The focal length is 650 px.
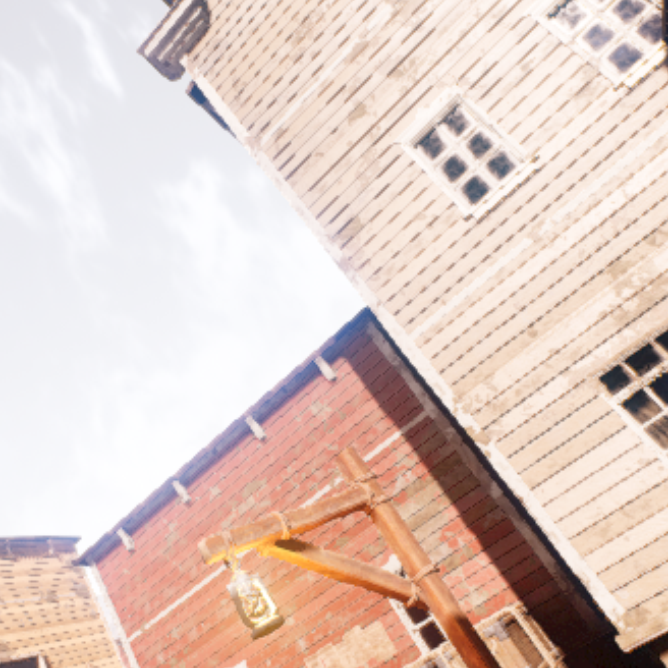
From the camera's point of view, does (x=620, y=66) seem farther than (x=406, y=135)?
Yes

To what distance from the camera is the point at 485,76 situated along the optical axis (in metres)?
9.05

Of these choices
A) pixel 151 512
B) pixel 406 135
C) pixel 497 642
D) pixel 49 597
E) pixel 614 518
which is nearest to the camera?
pixel 614 518

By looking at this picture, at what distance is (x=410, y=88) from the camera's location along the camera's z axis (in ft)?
31.0

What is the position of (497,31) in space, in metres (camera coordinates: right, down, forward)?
(1.92, -3.63, 9.13)

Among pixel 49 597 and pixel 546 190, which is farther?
pixel 49 597

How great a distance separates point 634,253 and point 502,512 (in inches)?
174

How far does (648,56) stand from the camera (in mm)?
8171

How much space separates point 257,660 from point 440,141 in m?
9.99

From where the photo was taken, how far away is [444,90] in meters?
9.20

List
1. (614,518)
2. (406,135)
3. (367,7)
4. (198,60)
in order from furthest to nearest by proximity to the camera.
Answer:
(198,60), (367,7), (406,135), (614,518)

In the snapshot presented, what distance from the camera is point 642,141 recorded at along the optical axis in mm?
8037

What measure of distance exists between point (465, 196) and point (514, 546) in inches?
205

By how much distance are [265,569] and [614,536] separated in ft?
21.6

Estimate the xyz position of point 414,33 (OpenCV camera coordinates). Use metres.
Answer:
(0.97, -3.89, 9.66)

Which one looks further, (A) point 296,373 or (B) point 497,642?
(A) point 296,373

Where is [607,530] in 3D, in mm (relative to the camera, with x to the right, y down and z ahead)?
(2811, 2101, 7052)

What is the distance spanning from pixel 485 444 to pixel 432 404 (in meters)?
3.41

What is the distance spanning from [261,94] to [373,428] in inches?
223

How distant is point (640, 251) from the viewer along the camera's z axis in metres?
7.73

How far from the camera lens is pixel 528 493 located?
292 inches

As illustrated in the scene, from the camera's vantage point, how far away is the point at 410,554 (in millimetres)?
4829

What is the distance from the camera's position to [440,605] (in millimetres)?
4647
